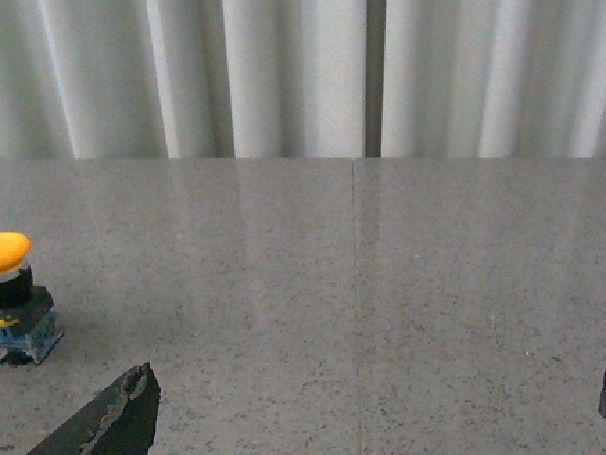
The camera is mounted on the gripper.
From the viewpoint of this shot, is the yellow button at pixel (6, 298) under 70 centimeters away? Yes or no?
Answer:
Yes
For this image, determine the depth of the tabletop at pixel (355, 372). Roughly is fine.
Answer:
33 centimeters from the camera.
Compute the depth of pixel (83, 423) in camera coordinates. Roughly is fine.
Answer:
8 centimeters, roughly.
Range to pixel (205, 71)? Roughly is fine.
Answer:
Looks like 67 centimeters.
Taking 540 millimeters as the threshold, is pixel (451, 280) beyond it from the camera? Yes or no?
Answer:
No
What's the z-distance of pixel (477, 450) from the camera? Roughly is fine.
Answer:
Estimated at 28 centimeters.
